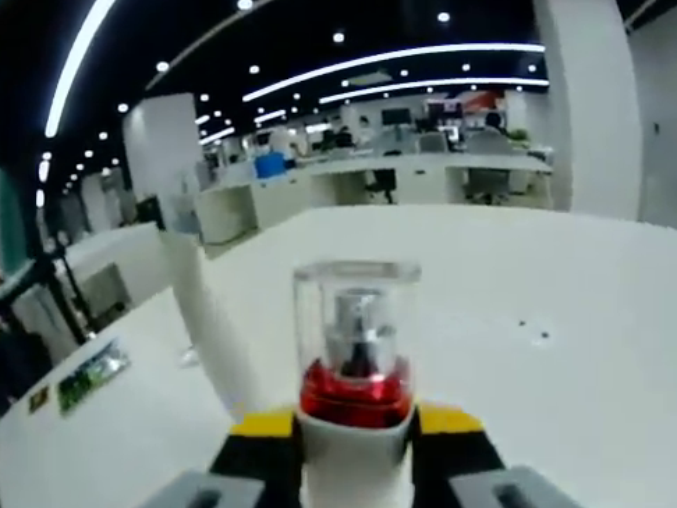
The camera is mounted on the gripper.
Prompt: What's the distance to the spot at pixel (382,341) from the camera position?
Response: 8 cm

Prompt: How much distance separates the camera from the spot at pixel (404,244)?
Response: 58 cm

Prompt: Tell me the distance from the viewpoint to the spot at pixel (255,220).
Response: 390 cm

Prompt: Could you estimate how far the spot at pixel (216,240) is from the camera?
Response: 353 cm

Prompt: Please tell me the depth of the spot at pixel (467,75) as seen from the camera.
Response: 451 cm

